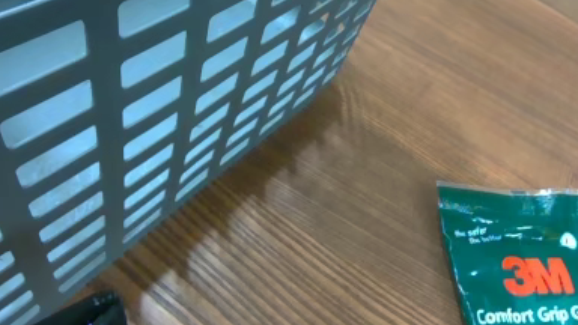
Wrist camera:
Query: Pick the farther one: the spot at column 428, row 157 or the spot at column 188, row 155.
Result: the spot at column 428, row 157
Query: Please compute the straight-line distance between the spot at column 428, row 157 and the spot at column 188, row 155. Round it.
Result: 22 centimetres
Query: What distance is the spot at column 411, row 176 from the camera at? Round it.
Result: 40 centimetres
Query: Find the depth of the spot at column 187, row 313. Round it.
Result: 31 centimetres
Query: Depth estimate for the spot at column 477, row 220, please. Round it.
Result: 37 centimetres
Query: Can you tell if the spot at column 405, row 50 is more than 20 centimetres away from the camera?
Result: yes
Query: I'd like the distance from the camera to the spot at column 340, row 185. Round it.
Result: 38 centimetres
